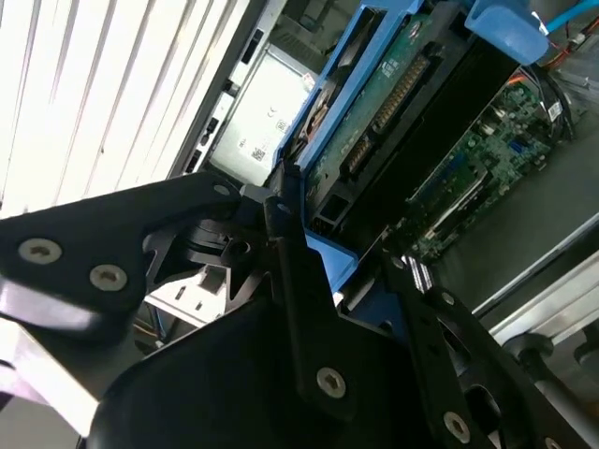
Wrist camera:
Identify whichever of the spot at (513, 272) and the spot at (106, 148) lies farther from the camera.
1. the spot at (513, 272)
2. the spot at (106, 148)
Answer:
2
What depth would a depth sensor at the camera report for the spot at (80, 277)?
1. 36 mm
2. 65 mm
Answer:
2
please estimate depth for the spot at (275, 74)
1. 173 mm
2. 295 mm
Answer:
2
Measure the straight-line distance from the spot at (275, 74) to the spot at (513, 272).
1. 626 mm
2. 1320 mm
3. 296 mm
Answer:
3
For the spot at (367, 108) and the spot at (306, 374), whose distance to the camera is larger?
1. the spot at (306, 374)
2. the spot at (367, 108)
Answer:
2
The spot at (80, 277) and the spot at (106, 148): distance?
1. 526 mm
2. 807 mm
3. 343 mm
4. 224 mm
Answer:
1
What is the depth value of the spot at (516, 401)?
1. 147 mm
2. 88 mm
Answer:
2
